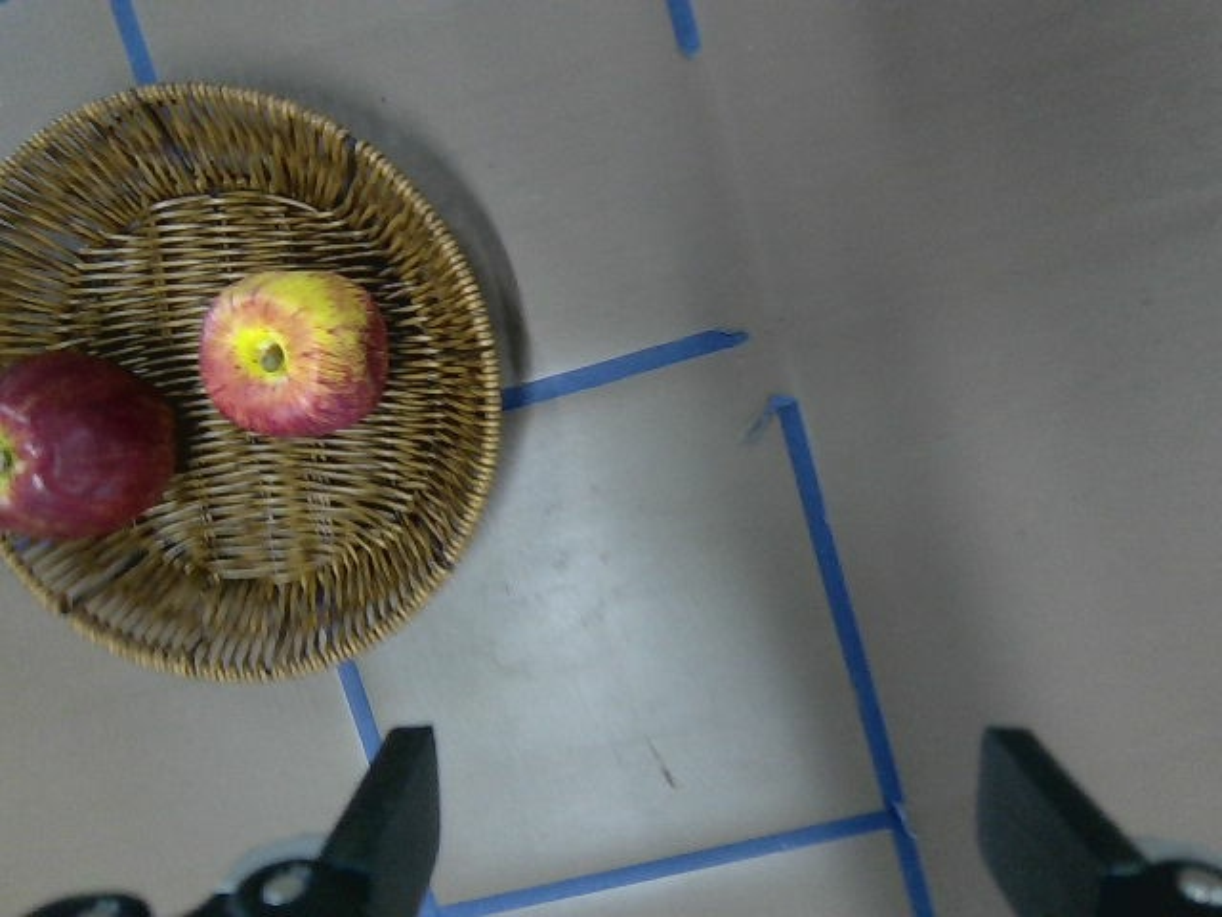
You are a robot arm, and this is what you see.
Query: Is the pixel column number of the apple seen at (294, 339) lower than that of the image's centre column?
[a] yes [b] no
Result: a
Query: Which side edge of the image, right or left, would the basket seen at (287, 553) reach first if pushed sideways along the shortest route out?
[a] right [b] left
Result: b
